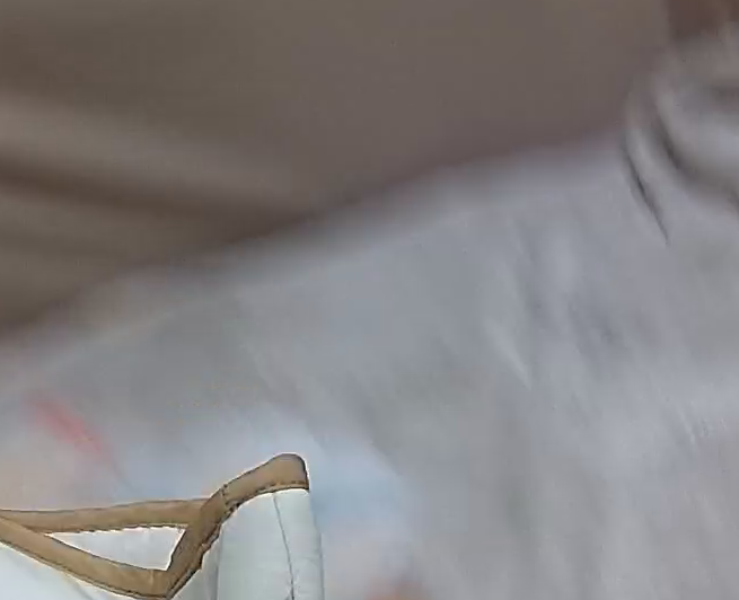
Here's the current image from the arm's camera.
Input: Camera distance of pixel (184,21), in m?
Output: 0.455 m
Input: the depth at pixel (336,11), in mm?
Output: 463 mm
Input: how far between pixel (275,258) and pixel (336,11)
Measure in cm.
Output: 19.7 cm
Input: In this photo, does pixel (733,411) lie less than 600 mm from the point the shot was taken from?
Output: yes
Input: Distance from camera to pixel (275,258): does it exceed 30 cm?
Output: yes
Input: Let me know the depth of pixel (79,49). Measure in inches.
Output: 17.9 in
